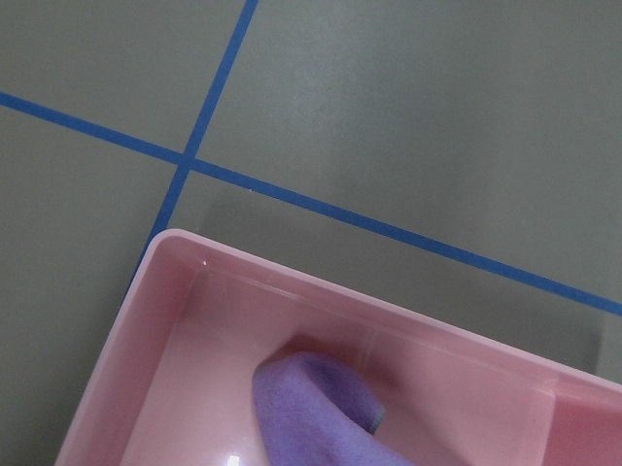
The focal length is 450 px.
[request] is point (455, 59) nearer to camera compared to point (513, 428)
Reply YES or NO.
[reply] NO
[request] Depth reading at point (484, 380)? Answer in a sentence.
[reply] It's 0.36 m away.
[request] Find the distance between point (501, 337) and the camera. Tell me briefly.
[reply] Looks like 0.37 m.
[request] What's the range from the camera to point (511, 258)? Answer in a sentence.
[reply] Point (511, 258) sits about 0.38 m away.
